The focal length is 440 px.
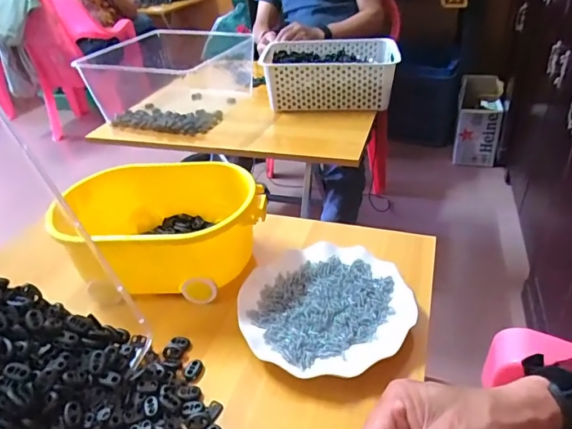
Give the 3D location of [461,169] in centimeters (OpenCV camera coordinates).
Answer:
(68.0, -17.4, 164.9)

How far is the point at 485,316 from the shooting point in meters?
1.143

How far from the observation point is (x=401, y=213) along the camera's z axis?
141.6 centimetres

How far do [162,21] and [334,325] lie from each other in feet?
7.799

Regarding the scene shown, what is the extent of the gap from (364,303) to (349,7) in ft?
3.933

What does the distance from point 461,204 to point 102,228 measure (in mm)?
1234

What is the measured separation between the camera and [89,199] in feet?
1.910

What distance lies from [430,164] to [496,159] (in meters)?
0.282

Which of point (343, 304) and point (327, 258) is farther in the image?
point (327, 258)

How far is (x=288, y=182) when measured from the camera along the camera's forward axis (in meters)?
1.720

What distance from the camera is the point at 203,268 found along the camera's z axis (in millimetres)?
490

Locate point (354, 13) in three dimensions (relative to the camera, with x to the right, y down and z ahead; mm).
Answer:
(230, -670, 1410)

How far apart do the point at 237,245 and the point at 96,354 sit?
0.172 metres

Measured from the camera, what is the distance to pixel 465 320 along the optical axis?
3.746 feet

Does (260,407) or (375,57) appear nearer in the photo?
(260,407)

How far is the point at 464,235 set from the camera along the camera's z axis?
1352 millimetres

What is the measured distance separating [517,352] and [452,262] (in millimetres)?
858

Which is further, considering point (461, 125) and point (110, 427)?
point (461, 125)

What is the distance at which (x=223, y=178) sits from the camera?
1.929 feet

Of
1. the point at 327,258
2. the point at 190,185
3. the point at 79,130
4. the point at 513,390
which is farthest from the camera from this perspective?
the point at 79,130

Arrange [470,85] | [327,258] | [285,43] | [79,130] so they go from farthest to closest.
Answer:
[79,130] > [470,85] > [285,43] > [327,258]

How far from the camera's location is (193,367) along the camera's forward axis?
0.444 meters

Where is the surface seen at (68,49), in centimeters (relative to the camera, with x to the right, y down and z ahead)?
(-94.2, -71.9, 191.4)
